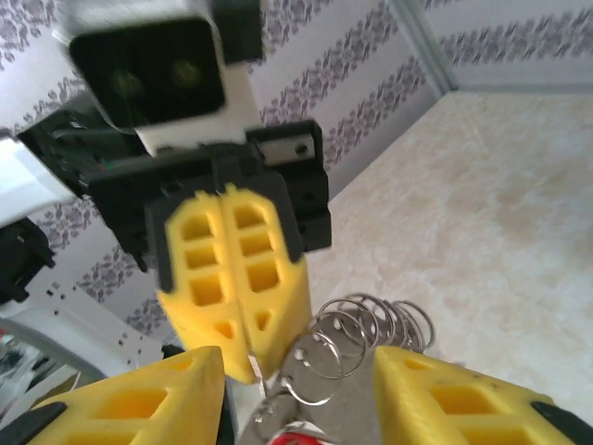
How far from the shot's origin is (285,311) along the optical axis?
0.382ft

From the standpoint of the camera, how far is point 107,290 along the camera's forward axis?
0.783 metres

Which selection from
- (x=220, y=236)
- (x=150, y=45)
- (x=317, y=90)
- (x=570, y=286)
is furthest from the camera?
(x=317, y=90)

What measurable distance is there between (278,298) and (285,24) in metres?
0.725

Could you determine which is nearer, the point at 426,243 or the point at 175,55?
the point at 175,55

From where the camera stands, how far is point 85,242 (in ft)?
2.417

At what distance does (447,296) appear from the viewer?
17.78 inches

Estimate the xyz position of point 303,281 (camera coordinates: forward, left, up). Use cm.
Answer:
(12.5, -0.2, -1.9)

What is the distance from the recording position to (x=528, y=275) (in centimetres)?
40.3

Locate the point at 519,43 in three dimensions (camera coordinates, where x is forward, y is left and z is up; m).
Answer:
(0.614, -0.379, 0.312)

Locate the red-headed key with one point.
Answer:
(298, 432)

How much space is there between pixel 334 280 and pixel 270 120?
0.367 meters

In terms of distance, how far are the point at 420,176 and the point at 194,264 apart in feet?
1.971

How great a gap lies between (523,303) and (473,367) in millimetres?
88

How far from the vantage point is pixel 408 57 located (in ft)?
2.641

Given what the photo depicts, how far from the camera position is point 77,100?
0.232 m

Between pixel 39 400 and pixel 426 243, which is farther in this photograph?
pixel 39 400

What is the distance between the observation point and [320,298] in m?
0.605
